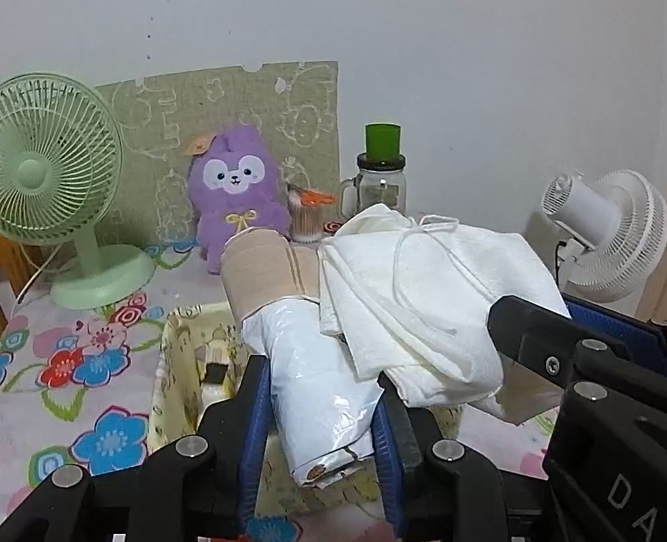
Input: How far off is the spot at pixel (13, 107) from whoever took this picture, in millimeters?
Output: 324 millimeters
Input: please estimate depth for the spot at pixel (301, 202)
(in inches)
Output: 24.5 inches
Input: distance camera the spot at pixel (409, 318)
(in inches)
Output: 4.5 inches
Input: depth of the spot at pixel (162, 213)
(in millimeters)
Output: 655 millimeters
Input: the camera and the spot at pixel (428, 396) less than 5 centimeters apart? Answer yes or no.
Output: no
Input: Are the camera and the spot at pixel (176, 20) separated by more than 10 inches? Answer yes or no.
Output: yes
